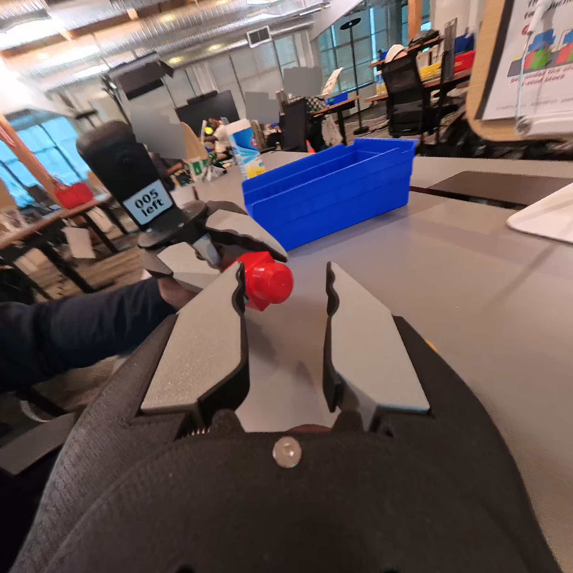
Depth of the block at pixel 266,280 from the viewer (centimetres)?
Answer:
about 15.0 cm
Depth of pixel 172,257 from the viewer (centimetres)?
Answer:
about 19.4 cm
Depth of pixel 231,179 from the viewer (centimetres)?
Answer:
about 125.5 cm
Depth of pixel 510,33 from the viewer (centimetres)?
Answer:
about 22.5 cm
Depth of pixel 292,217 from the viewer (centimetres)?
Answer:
about 39.0 cm
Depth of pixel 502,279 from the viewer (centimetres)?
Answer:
about 24.5 cm
